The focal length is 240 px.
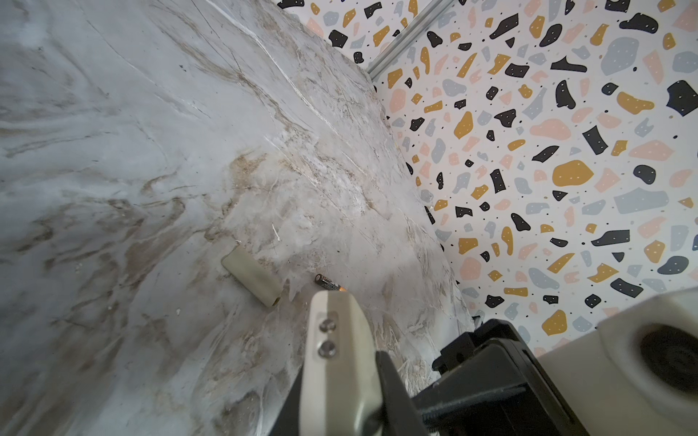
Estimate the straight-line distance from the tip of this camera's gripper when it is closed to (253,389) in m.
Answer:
0.137

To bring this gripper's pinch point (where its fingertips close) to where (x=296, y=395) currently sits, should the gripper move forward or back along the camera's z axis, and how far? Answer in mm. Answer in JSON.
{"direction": "back", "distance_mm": 23}

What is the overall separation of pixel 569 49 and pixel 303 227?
0.667m

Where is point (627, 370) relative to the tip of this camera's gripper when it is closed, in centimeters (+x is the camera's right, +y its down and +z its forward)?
(11.0, 0.0, 0.0)

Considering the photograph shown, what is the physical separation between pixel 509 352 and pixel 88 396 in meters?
0.227

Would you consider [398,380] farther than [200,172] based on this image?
No

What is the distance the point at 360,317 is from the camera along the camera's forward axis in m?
0.082

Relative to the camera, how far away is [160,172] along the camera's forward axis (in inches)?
7.76

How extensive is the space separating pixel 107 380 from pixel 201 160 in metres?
0.165

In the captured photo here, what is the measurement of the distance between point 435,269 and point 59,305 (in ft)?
1.809

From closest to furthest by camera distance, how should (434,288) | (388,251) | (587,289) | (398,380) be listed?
(398,380), (388,251), (434,288), (587,289)

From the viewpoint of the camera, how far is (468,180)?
0.649 m

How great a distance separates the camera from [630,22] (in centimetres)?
46.8

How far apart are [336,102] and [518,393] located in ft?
1.586

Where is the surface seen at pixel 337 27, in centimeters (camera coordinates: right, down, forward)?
(-1.5, -44.5, 57.9)

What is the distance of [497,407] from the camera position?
0.128 metres

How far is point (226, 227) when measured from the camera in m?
0.222

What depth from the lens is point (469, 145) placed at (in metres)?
0.637

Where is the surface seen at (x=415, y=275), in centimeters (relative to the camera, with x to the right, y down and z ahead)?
(13.5, 8.3, 46.6)

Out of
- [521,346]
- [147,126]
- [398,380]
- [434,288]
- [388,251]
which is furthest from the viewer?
[434,288]

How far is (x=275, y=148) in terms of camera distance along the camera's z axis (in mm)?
305

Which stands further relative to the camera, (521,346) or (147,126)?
(147,126)

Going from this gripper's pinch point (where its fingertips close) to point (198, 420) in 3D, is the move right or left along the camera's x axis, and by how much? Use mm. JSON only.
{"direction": "left", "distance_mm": 95}

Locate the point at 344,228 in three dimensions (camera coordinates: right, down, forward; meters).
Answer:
(0.001, -0.001, 0.353)

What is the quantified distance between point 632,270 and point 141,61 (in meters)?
0.854

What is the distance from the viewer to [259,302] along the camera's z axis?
22.0 centimetres

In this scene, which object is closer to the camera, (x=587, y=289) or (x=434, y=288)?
(x=434, y=288)
